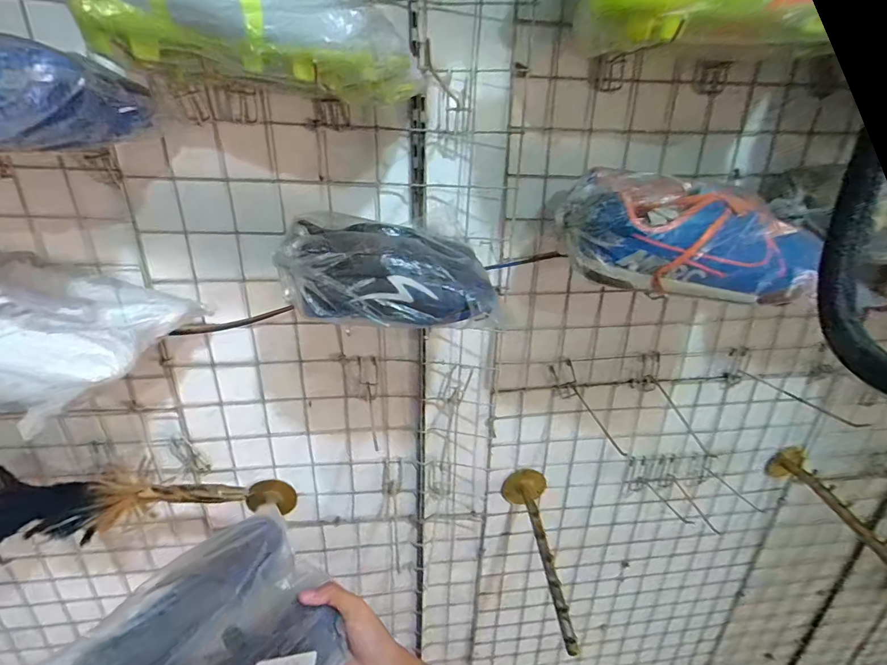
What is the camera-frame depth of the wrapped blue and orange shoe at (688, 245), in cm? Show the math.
Edge pixels: (555, 216), (819, 266)
Real span across the line of sight: about 25.5 cm
Apparent span = sqrt((819 - 555)^2 + (266 - 216)^2) = 269 px
Focal length: about 440 px
Distance = focal length * real span / apparent span = 440 * 25.5 / 269 = 41.7 cm
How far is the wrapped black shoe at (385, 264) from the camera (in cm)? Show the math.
Edge pixels: (274, 264), (490, 278)
Real span across the line of sight: about 21.9 cm
Apparent span = sqrt((490 - 274)^2 + (278 - 264)^2) = 216 px
Distance = focal length * real span / apparent span = 440 * 21.9 / 216 = 44.6 cm
